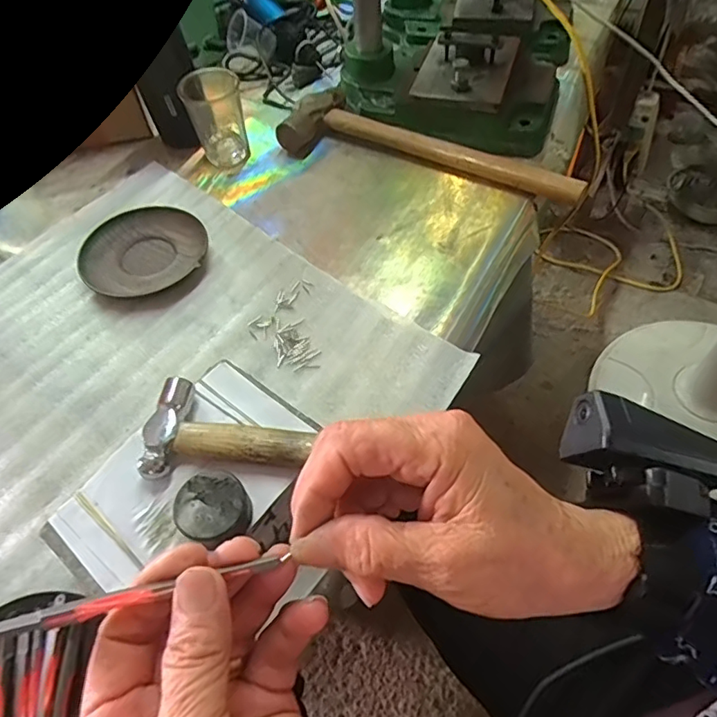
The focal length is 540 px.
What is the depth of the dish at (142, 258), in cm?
50.1
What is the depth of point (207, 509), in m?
0.28
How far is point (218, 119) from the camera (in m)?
0.55
